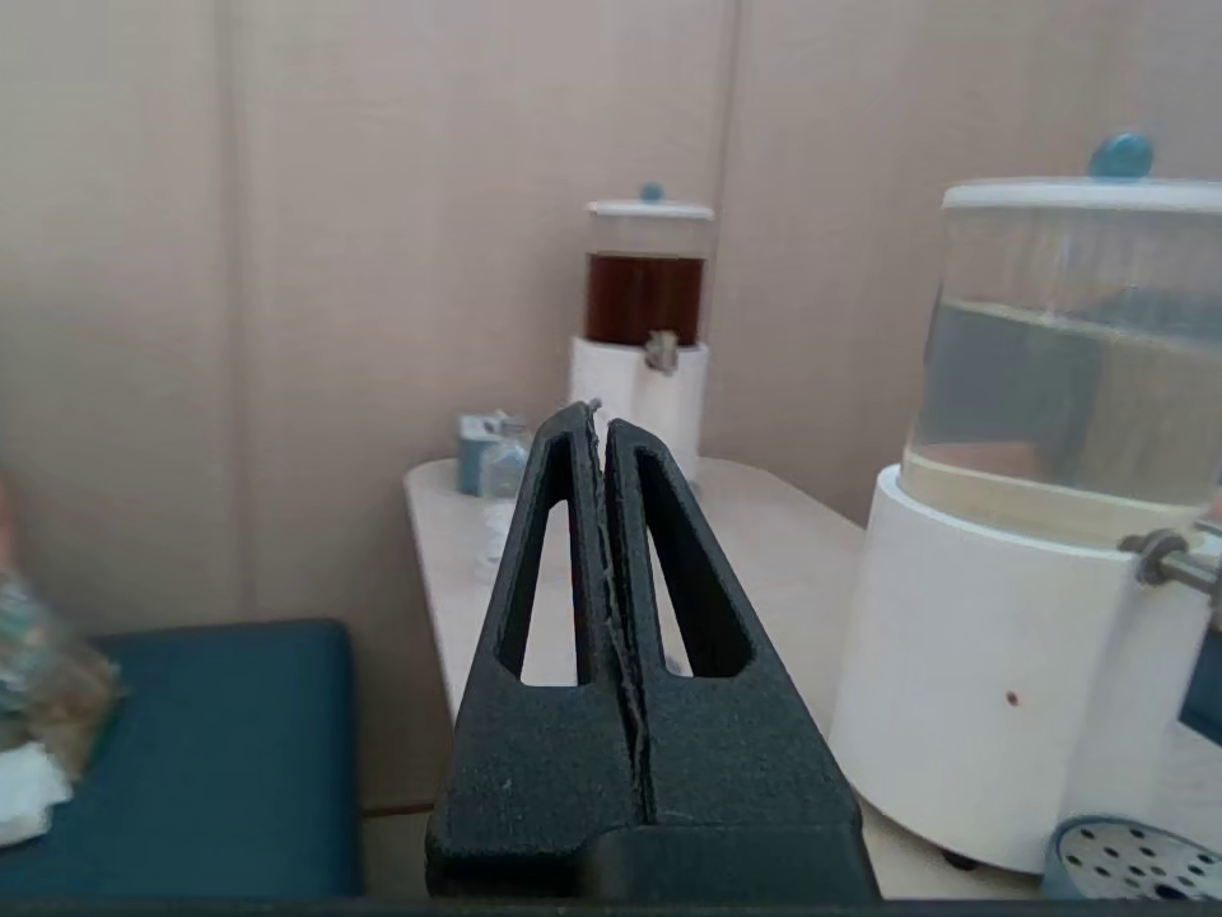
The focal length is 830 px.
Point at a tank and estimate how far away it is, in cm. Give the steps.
Location: (1111, 275)
Opposite edges: (1075, 543), (1132, 183)
Size in the image = sqrt((1132 - 1075)**2 + (543 - 183)**2) = 364 px
Real size ~ 20.5 cm
Distance from the camera = focal length * real size / size in the image = 830 * 20.5 / 364 = 46.7 cm
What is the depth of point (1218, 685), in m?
1.319
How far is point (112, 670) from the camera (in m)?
1.176
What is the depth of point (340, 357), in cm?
139.5
